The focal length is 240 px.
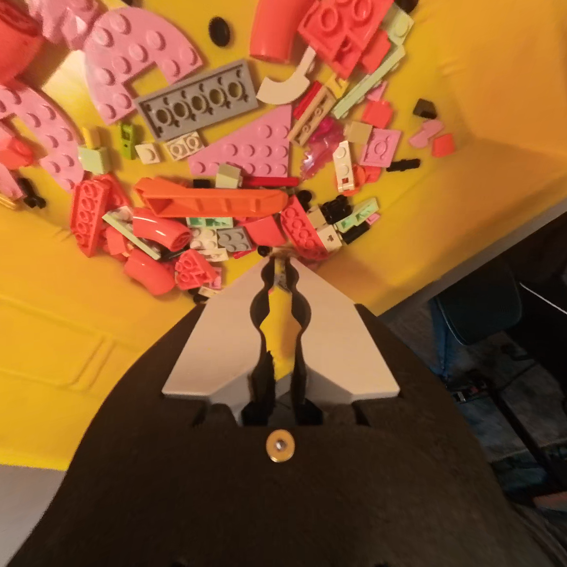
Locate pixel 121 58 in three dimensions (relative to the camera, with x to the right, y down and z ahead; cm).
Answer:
(-6.0, -8.3, 8.8)

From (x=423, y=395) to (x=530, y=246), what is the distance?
0.33 m

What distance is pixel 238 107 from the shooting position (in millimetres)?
103

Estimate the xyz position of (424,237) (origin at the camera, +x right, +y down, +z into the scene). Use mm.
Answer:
(70, -23, 117)

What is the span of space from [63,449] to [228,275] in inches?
4.34

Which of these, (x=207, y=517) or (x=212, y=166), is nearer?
(x=207, y=517)

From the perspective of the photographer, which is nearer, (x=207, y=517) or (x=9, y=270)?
(x=207, y=517)

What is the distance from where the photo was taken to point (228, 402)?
6.5 cm

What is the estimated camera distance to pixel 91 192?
0.12 m

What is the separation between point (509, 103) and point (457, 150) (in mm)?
32

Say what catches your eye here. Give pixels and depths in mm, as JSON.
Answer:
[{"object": "grey holed plate", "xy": [196, 99], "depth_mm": 100}, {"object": "yellow tray", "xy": [46, 306], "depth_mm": 110}]

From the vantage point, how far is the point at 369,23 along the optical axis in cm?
8.6

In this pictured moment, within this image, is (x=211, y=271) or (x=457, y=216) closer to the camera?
(x=457, y=216)

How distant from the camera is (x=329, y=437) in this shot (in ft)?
0.17

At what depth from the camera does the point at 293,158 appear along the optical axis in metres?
0.12

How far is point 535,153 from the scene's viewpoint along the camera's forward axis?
3.78 inches

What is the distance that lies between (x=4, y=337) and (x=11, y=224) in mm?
60

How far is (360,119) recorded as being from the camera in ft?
0.37
